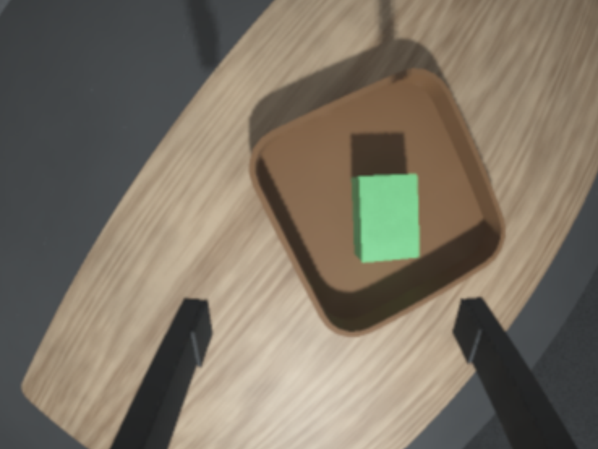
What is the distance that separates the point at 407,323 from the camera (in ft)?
0.810

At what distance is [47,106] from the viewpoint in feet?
0.719

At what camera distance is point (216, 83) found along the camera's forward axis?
0.729 ft

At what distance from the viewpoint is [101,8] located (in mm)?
212

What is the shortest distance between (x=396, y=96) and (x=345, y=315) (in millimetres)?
148

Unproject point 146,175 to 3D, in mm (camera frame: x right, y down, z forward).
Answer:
(-100, -30, 228)

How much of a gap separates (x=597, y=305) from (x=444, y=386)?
1.583 feet

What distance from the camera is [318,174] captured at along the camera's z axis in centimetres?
22.9

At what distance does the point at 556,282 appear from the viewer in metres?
0.251

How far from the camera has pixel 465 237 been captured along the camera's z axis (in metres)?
0.238

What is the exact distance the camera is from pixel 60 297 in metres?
0.237

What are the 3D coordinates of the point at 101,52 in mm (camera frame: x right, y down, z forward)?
(-142, -118, 216)
